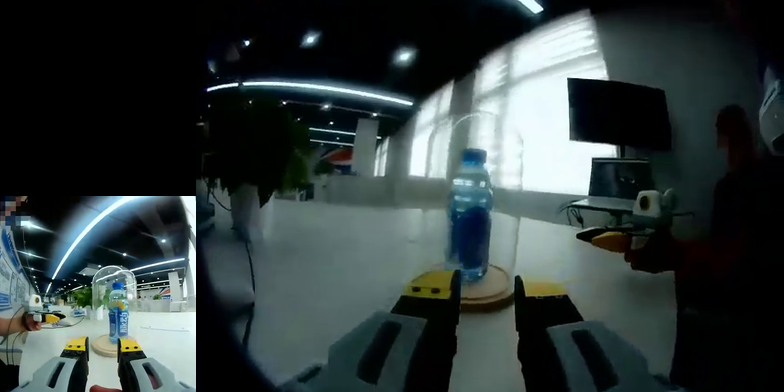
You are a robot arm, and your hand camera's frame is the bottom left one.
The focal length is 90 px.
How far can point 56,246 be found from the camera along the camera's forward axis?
97.66 inches

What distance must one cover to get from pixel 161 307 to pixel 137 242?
2.459 m

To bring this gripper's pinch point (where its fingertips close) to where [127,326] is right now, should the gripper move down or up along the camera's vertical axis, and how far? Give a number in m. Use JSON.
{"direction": "down", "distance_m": 0.047}

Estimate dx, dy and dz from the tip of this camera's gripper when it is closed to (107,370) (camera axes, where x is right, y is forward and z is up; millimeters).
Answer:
(0, 14, -116)

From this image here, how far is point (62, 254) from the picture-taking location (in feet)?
9.646

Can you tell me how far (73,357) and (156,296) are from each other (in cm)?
387.9

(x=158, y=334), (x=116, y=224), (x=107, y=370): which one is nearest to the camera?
(x=107, y=370)

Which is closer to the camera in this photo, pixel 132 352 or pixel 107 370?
pixel 132 352

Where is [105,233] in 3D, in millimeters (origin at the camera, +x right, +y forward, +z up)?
(184, 2147, 1836)

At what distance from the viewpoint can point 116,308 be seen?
0.260 metres

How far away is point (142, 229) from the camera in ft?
5.783

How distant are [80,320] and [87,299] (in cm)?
20.2

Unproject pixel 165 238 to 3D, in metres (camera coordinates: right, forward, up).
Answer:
(2.161, 1.754, 1.872)

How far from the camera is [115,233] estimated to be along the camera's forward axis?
209.8 centimetres

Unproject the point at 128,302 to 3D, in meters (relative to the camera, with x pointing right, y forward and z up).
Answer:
(0.099, 0.270, -0.027)

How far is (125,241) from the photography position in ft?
7.808

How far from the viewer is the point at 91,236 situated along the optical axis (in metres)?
2.288

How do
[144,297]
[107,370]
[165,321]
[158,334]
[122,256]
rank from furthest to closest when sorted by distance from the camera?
1. [144,297]
2. [122,256]
3. [165,321]
4. [158,334]
5. [107,370]

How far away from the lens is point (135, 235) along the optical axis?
205.2cm

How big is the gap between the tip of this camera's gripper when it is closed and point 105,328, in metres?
0.398

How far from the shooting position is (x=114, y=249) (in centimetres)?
284.0

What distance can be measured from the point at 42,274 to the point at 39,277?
576 millimetres

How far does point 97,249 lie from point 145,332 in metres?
3.141

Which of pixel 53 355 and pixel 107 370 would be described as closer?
pixel 107 370

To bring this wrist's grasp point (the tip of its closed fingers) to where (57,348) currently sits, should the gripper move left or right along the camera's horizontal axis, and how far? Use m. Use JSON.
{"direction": "left", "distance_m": 0.162}

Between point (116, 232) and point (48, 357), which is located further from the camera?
point (116, 232)

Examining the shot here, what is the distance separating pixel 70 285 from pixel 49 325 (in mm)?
5042
